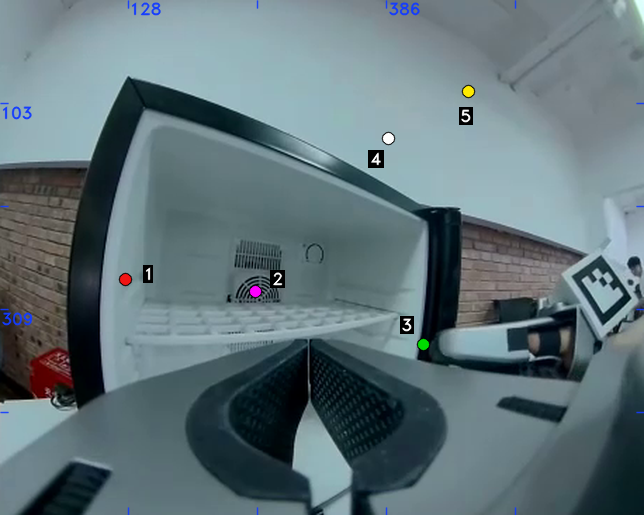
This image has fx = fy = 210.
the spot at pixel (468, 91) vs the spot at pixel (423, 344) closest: The spot at pixel (423, 344).
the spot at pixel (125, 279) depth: 11.5cm.
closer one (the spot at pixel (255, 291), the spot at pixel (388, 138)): The spot at pixel (255, 291).
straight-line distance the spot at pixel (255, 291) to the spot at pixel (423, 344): 28.9cm.
